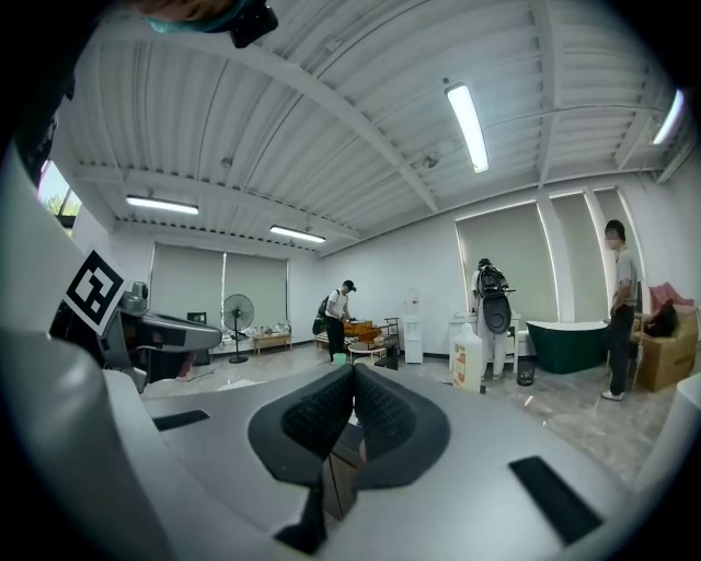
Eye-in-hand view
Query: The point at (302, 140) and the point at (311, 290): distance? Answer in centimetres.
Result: 433.8 cm
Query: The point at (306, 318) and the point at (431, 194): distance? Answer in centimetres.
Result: 469.2 cm
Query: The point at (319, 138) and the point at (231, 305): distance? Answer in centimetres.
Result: 370.0 cm
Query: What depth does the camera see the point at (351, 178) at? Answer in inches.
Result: 90.5 in, roughly.
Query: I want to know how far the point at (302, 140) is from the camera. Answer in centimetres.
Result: It's about 155.5 cm away.
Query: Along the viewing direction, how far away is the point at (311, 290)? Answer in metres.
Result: It's roughly 5.339 m from the lens.
